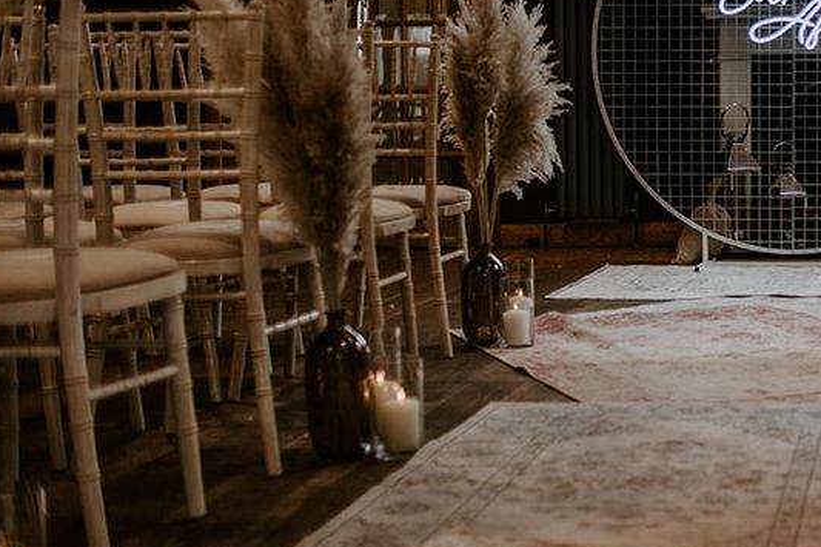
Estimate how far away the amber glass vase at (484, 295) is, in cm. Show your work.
Opposite edges: (485, 243), (478, 347)
Physical span ≈ 34.9 cm
Apparent span = √((485 − 478)² + (347 − 243)²) = 104 px
Focal length ≈ 1480 px
Depth = focal length × physical span ÷ apparent span = 1480 × 34.9 ÷ 104 = 496.7 cm
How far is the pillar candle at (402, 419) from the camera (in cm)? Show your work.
Opposite edges: (401, 391), (401, 455)
Physical span ≈ 14.5 cm
Apparent span = 455 − 391 = 64 px
Depth = focal length × physical span ÷ apparent span = 1480 × 14.5 ÷ 64 = 335.3 cm
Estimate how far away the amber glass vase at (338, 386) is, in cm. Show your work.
Opposite edges: (337, 312), (339, 462)
Physical span ≈ 33.9 cm
Apparent span = √((339 − 337)² + (462 − 312)²) = 150 px
Depth = focal length × physical span ÷ apparent span = 1480 × 33.9 ÷ 150 = 334.5 cm
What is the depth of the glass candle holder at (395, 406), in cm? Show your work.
Opposite edges: (397, 356), (398, 458)
Physical span ≈ 23.1 cm
Apparent span = √((398 − 397)² + (458 − 356)²) = 102 px
Depth = focal length × physical span ÷ apparent span = 1480 × 23.1 ÷ 102 = 335.2 cm
